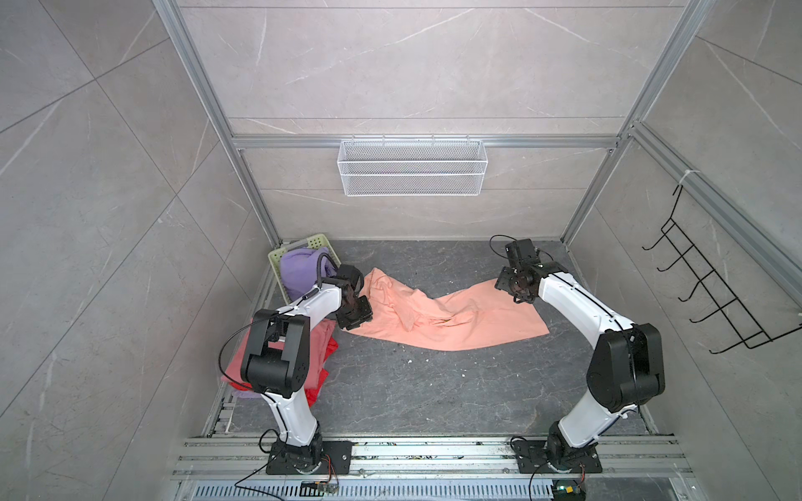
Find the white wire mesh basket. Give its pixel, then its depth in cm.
(368, 171), 95.3 cm
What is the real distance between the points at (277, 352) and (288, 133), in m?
0.72
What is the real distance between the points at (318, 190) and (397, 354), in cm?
62.5
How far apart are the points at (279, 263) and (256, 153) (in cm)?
37.2
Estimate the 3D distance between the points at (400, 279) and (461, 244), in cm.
30.2
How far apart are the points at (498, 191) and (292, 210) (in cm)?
77.4
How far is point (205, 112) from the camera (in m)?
0.84
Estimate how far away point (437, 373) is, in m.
0.89
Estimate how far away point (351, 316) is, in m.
0.84
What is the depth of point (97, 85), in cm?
55.2
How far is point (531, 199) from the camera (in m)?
1.11
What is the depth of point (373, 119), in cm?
89.1
